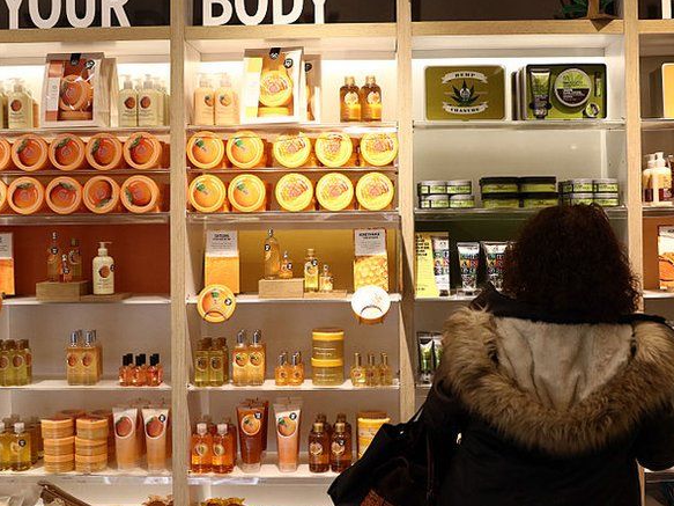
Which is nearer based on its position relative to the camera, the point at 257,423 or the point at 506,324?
the point at 506,324

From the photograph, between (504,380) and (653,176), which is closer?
(504,380)

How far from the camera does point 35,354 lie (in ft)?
14.0

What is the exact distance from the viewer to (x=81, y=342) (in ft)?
12.7

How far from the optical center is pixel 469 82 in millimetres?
3848

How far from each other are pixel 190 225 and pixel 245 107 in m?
0.60

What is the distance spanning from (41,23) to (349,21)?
1.51m

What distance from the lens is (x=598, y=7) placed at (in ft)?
12.3

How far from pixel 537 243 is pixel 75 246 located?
2.44m

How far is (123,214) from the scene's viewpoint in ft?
12.5

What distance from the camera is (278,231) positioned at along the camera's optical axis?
4.16 meters

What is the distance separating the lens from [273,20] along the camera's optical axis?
13.2 feet

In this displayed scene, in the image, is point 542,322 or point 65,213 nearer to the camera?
point 542,322

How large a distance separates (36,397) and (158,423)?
83cm

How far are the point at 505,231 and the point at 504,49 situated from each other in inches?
35.6

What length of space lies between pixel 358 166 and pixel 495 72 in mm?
764

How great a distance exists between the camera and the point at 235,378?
12.5 ft

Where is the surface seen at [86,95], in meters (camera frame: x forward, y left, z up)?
(3.89, 1.18, 0.74)

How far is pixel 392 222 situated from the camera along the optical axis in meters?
4.01

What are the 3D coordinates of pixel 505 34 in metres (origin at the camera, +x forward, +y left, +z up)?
(3.78, -0.76, 0.98)

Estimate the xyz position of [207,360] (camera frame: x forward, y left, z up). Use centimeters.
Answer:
(378, 59, -49)
